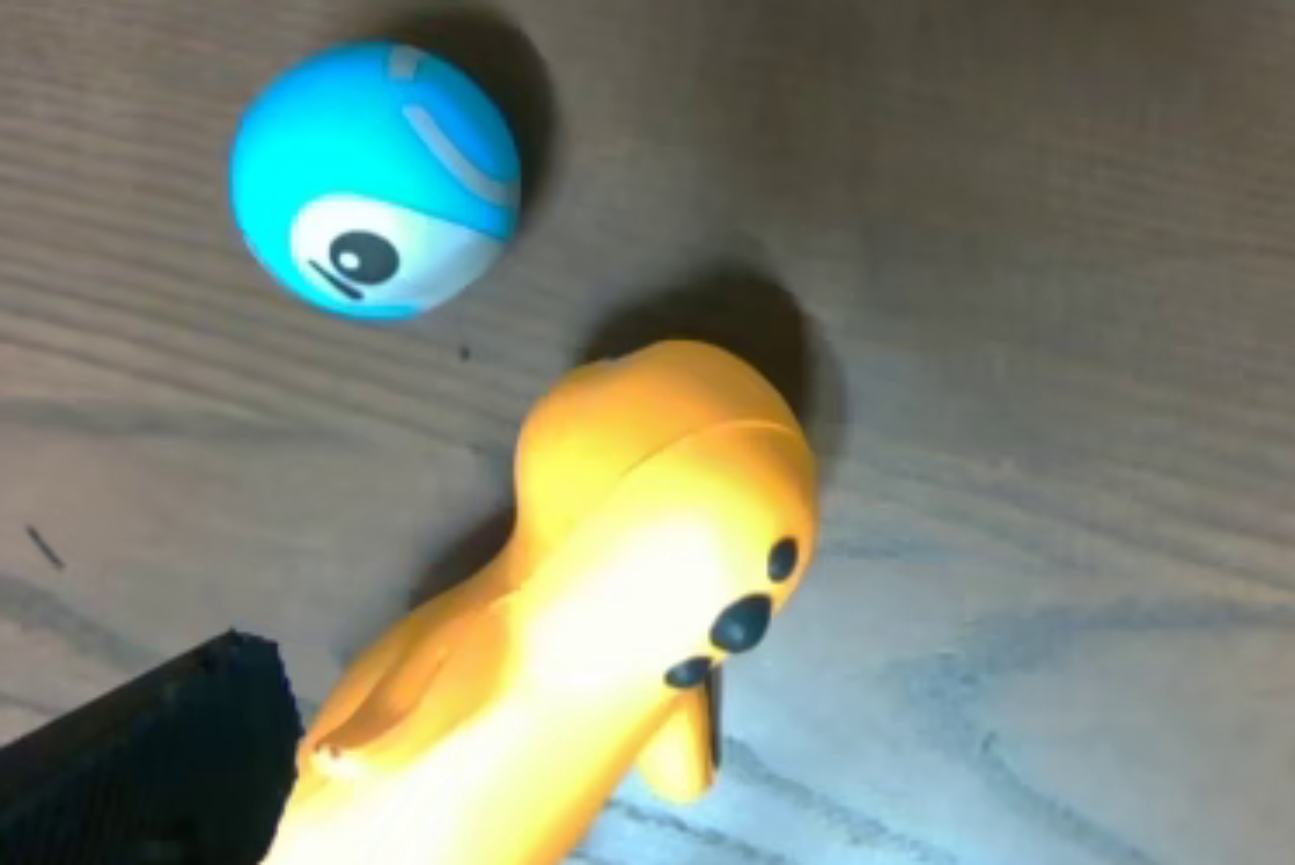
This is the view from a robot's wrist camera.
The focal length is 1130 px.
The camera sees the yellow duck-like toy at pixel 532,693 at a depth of 8.3 in.
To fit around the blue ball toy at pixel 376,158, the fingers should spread 2.2 in.
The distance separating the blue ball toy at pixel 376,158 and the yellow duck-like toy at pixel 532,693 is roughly 4.2 in.
